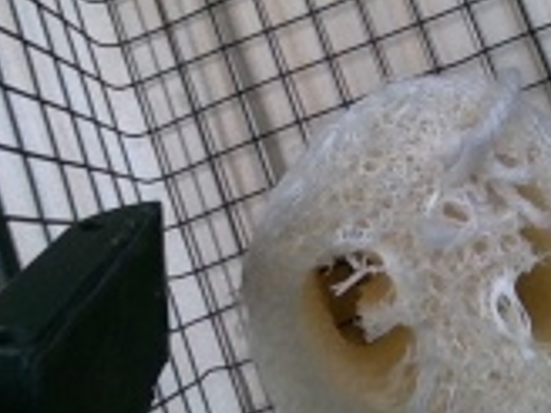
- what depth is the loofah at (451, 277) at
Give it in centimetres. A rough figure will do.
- The loofah at (451, 277) sits about 10cm away.
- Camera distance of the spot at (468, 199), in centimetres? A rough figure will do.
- Around 10cm.
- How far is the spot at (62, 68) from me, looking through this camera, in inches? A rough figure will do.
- Looks like 8in.
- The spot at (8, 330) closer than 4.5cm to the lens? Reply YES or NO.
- NO.
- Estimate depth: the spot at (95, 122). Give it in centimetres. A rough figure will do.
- 20cm, roughly.
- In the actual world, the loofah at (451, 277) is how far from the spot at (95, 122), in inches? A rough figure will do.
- Best guess: 5in.
